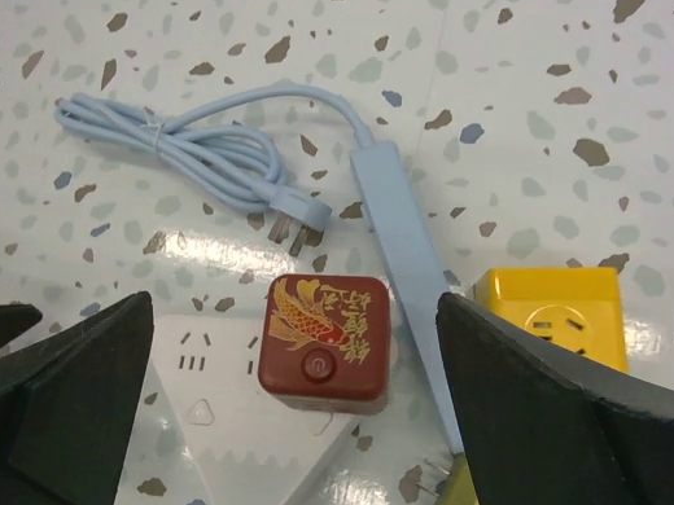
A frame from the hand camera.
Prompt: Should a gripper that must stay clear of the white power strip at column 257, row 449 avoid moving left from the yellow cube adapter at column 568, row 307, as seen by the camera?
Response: Yes

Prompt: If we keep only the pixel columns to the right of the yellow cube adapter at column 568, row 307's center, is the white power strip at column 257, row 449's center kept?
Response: No

